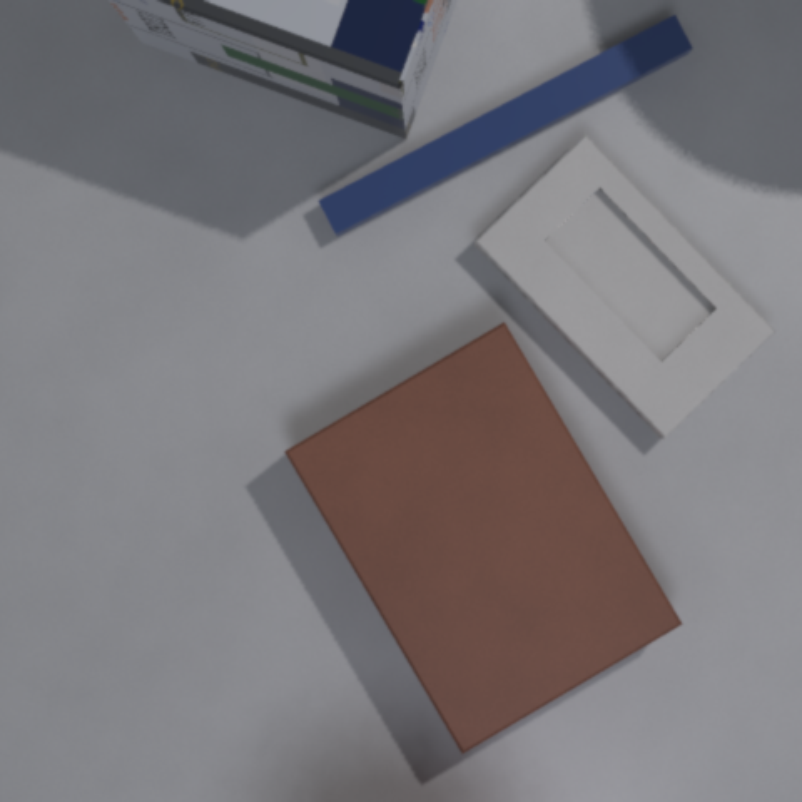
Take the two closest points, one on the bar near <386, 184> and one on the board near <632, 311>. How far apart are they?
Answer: 0.7 cm
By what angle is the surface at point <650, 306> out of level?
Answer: 0°
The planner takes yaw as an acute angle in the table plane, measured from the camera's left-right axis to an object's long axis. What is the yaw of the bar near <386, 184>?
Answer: 28°
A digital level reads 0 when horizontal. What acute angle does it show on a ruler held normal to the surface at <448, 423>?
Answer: 90°
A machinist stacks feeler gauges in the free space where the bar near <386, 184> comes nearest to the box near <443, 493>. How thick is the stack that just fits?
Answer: 4.0 cm
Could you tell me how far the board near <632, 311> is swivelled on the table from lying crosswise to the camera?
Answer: 46°
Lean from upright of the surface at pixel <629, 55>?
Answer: 90°
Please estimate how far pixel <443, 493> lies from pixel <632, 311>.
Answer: 6.8 cm
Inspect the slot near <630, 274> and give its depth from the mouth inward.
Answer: 0.3 cm
